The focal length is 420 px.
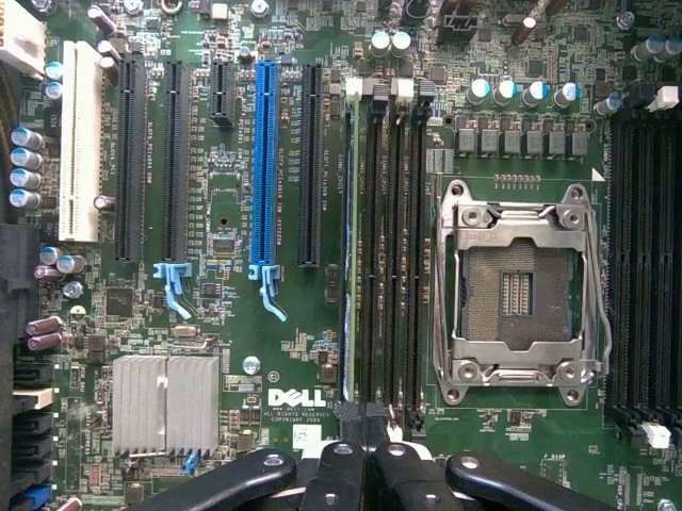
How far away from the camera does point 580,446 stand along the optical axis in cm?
19.6

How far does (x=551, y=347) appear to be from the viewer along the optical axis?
191 millimetres

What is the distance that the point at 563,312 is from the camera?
19.4 cm

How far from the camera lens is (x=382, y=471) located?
3.67 inches

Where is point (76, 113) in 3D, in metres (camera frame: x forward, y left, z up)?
(0.180, 0.114, 0.064)

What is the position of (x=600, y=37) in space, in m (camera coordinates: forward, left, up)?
(0.197, -0.124, 0.106)

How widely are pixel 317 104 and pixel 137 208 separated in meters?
0.09

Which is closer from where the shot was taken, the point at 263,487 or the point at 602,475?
the point at 263,487

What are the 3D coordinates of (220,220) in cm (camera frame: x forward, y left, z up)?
(19.5, 5.6, 1.8)

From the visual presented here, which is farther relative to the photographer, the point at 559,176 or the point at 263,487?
the point at 559,176

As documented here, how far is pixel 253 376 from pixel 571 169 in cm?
17.8

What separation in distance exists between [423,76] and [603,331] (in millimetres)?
146

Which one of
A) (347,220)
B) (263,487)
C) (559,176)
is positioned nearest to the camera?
(263,487)

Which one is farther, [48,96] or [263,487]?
[48,96]

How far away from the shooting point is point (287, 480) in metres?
0.09

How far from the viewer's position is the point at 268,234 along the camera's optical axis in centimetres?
18.7

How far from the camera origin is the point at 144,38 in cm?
19.4

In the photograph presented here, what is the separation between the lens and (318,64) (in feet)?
0.61

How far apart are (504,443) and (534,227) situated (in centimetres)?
10.2

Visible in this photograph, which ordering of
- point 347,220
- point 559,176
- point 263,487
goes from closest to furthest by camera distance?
point 263,487 → point 347,220 → point 559,176

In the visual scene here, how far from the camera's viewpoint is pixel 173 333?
0.19 metres

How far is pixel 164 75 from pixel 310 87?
69mm

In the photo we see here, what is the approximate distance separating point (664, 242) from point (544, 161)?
68mm
